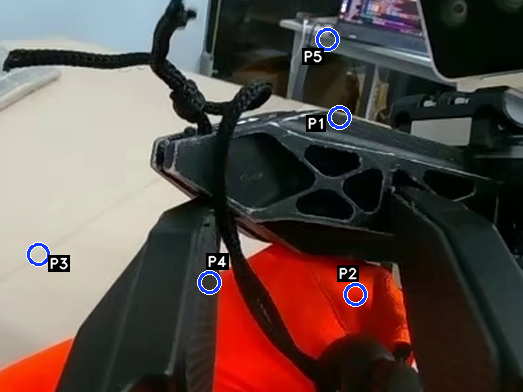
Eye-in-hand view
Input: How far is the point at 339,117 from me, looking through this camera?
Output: The camera is 3.9 inches from the point at 339,117.
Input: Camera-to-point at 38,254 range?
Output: Around 12.1 inches.
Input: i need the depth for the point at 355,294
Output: Estimated at 4.2 inches.
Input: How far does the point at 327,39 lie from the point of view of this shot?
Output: About 51.1 inches.
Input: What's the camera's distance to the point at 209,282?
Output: Close to 3.6 inches.
